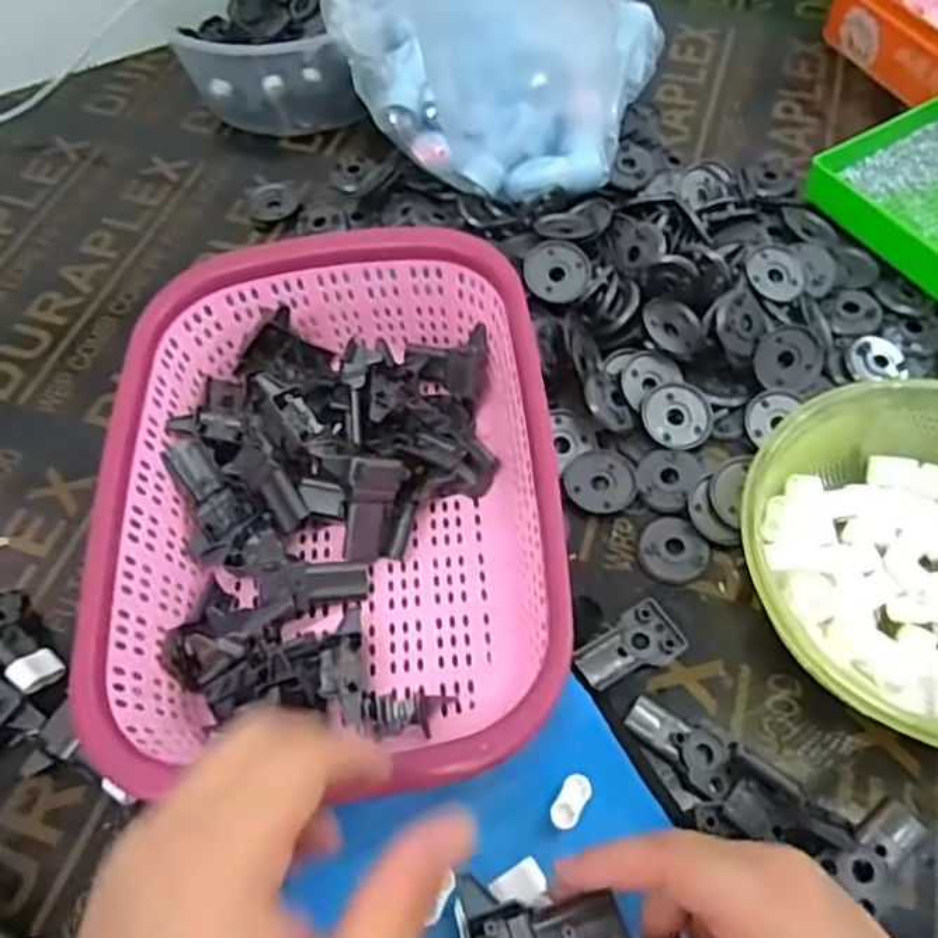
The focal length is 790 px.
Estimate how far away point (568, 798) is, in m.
0.370
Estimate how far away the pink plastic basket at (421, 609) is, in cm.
42.3
